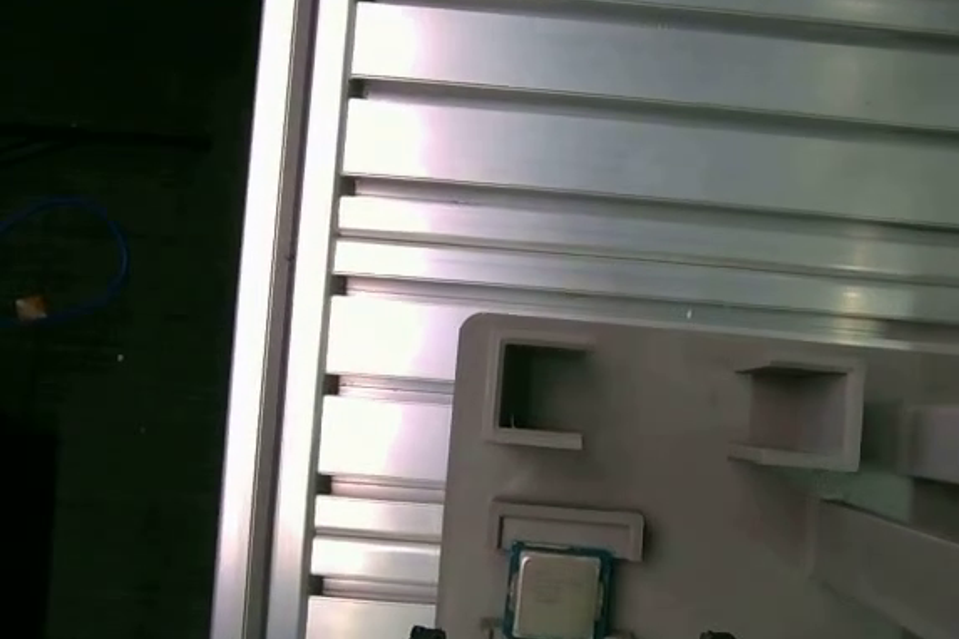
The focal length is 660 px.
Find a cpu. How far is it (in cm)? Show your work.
Position in the image: (559, 598)
Edges: (507, 589), (610, 599)
Span in pixels = sqrt((610 - 507)^2 + (599 - 589)^2) = 103 px
Actual span: about 3.8 cm
Distance = focal length * actual span / span in pixels = 660 * 3.8 / 103 = 24.3 cm
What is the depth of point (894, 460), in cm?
26.1
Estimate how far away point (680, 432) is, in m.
0.259
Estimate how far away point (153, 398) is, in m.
1.104
